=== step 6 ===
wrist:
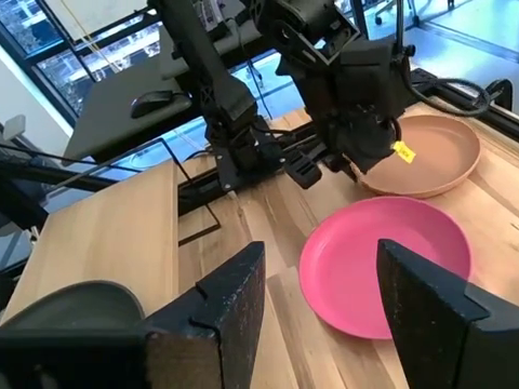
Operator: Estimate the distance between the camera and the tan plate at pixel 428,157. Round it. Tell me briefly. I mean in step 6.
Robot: Maybe 21 in.
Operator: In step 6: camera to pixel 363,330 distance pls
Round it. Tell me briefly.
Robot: About 14 in.
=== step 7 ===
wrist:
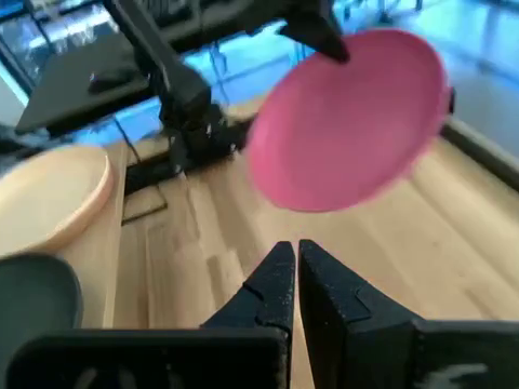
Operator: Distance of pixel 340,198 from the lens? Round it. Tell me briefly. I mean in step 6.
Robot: Maybe 21 in.
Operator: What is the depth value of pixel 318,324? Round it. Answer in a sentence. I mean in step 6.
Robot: It's 16 in away.
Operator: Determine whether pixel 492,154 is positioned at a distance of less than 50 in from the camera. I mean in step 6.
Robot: yep
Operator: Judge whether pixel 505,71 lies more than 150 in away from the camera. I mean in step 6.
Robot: nope
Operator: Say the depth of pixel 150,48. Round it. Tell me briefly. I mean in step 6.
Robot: 119 in.
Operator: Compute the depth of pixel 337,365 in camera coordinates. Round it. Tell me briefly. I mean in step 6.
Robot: Around 14 in.
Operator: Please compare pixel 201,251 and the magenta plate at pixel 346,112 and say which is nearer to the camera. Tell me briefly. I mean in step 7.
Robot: Should be the magenta plate at pixel 346,112.
